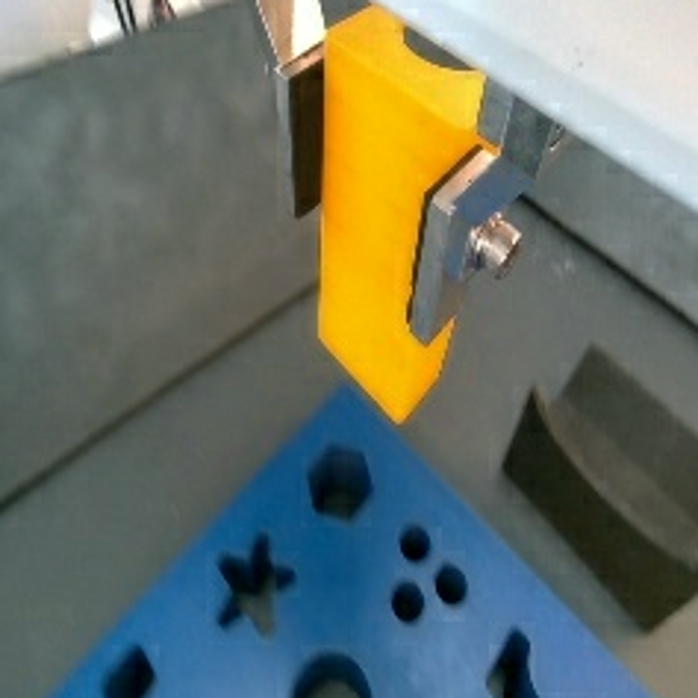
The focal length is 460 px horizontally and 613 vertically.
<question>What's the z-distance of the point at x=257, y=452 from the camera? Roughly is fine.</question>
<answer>36cm.</answer>
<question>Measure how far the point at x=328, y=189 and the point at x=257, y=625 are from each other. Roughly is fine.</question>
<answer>22cm.</answer>
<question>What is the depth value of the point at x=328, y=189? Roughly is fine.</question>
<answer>16cm.</answer>
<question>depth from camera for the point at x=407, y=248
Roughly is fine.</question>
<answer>14cm.</answer>
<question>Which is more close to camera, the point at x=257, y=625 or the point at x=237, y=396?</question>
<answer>The point at x=257, y=625.</answer>
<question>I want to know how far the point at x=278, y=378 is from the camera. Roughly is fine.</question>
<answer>40cm.</answer>
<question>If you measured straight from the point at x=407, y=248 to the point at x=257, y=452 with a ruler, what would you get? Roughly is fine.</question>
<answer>25cm.</answer>
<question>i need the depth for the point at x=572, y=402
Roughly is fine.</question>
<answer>38cm.</answer>
